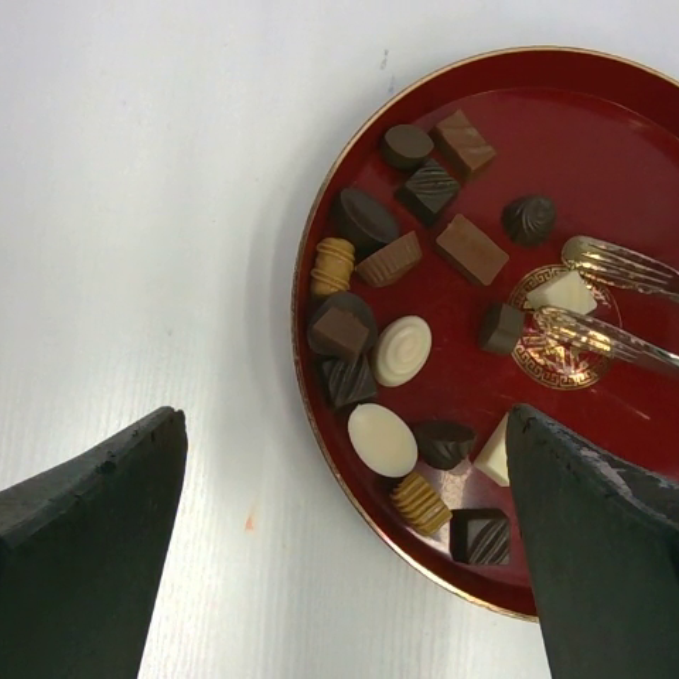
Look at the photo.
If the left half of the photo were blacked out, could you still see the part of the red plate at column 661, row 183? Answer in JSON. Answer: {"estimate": "yes"}
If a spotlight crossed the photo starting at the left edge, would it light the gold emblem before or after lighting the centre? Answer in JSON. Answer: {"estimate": "after"}
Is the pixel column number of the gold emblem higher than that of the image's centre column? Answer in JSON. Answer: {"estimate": "yes"}
